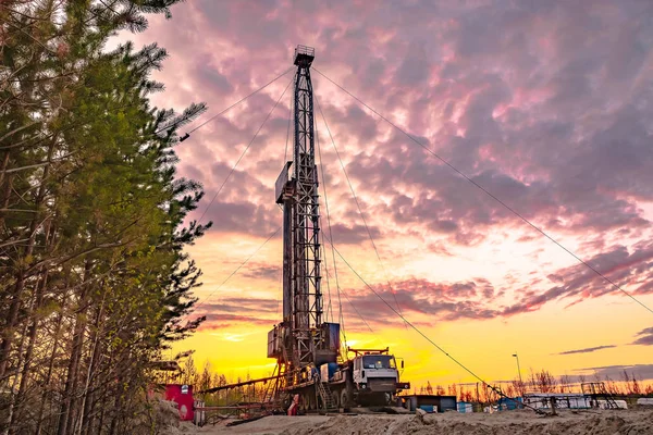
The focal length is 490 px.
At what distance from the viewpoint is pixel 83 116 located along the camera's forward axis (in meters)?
7.91

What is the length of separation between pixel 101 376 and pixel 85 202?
426cm

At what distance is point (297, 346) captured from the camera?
1676 inches

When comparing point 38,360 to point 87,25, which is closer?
point 87,25

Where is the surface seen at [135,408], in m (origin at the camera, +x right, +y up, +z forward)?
(-5.91, -5.91, 15.21)

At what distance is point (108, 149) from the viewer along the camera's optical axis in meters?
8.46

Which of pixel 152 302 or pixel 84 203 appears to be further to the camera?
pixel 152 302

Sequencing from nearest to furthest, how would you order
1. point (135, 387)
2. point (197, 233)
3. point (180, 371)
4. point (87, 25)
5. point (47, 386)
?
1. point (87, 25)
2. point (47, 386)
3. point (135, 387)
4. point (180, 371)
5. point (197, 233)

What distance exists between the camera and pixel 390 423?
57.4 ft

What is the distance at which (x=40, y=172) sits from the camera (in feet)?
31.2

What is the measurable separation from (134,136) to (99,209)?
2268 millimetres

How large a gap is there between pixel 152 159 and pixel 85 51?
22.4 feet

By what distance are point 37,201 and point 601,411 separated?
18.1 metres

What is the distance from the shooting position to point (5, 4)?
554 centimetres

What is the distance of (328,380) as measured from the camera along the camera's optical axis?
104 ft

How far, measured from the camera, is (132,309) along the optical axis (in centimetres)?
1080

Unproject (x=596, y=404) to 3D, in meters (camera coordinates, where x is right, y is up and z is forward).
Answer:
(15.19, -10.48, 27.61)

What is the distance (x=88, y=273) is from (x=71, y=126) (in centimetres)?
514

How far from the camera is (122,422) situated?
17.0m

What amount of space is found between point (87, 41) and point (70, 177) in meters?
2.52

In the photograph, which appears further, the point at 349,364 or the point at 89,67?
the point at 349,364

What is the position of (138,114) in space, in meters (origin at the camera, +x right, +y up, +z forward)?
(-5.14, 2.81, 13.45)

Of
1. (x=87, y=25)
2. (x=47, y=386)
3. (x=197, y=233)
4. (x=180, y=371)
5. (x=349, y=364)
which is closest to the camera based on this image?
(x=87, y=25)
